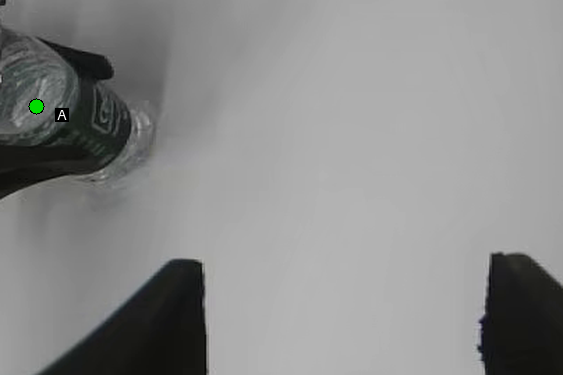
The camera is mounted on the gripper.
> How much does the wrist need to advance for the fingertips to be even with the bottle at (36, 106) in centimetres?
Approximately 23.5 centimetres.
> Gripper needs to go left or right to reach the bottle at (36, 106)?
Left!
